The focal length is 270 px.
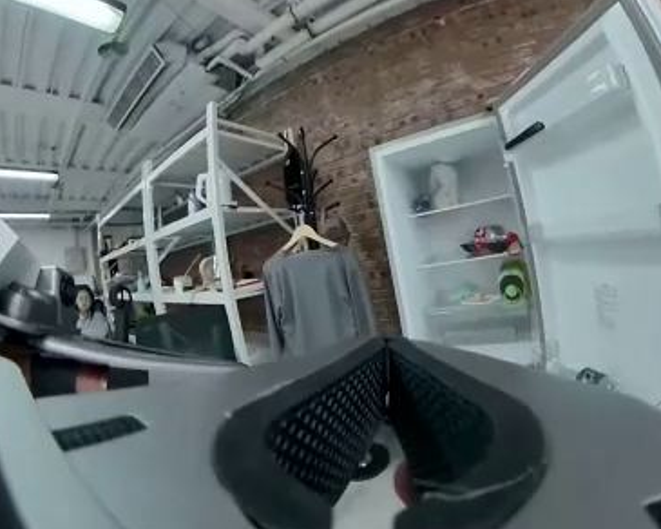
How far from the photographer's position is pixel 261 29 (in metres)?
1.466

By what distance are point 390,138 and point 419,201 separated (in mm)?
633

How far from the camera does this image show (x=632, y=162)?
0.244 m

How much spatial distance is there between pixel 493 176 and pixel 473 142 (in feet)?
1.012

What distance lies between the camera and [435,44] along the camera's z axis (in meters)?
1.156

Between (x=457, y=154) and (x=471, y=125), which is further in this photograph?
(x=457, y=154)

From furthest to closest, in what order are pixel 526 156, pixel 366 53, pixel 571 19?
pixel 366 53 → pixel 571 19 → pixel 526 156

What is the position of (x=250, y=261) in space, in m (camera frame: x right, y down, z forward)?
(-0.638, -0.013, 2.230)

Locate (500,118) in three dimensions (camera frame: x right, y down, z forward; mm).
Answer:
(450, -384, 569)

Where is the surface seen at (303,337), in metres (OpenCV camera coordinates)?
(-0.124, 0.327, 1.251)

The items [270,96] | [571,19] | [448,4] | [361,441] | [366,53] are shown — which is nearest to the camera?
[361,441]

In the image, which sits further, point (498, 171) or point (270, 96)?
point (270, 96)

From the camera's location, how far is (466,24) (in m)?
1.027

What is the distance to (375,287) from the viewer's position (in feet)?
5.290

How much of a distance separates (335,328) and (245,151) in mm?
1301

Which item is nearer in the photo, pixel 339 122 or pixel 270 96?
pixel 339 122

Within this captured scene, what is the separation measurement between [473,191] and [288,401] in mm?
1253

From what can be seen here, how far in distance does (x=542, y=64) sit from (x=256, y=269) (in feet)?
7.063

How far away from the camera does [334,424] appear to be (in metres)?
0.080

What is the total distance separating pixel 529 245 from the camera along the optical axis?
59.0 cm

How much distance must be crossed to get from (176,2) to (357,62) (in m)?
1.383

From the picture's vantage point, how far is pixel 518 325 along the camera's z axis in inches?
31.91

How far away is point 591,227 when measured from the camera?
0.379 metres
